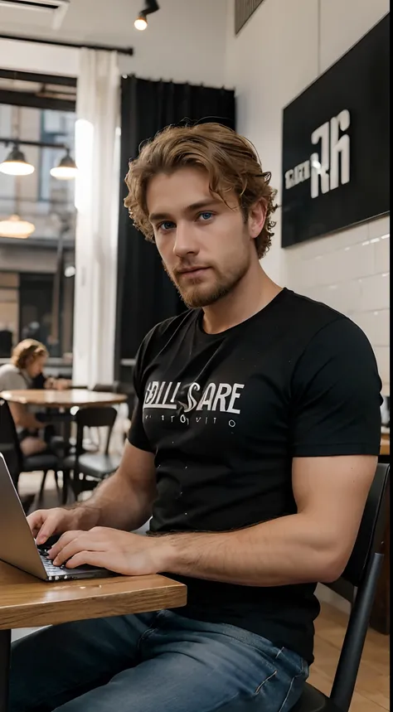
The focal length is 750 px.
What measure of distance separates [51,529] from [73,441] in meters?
3.94

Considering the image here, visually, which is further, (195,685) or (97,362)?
(97,362)

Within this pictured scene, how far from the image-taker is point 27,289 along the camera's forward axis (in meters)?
6.53

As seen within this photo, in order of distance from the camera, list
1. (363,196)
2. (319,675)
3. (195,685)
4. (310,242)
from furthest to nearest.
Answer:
(310,242) → (363,196) → (319,675) → (195,685)

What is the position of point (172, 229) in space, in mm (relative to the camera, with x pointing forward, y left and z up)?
(1280, 42, 216)

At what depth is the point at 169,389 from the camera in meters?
1.29

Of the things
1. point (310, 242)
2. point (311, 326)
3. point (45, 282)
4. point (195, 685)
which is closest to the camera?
point (195, 685)

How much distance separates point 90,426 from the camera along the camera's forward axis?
4.16m

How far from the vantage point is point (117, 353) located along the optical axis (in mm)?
5234

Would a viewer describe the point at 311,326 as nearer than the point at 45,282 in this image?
Yes

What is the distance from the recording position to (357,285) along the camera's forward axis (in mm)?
3160

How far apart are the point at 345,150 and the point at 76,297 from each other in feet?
8.70

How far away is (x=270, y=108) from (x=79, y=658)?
3.74 meters

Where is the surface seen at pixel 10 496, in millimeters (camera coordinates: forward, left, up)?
(919, 228, -172)

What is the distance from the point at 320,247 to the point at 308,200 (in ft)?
0.83

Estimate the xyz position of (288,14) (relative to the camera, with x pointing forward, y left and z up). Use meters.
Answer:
(3.98, -0.49, 1.81)

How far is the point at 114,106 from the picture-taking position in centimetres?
525

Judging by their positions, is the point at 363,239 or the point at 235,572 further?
the point at 363,239

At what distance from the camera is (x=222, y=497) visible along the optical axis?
1121 millimetres

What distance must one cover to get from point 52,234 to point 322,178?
11.6ft

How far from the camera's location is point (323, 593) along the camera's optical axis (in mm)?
3105

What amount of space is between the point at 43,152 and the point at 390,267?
3.79 metres

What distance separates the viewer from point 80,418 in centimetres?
416
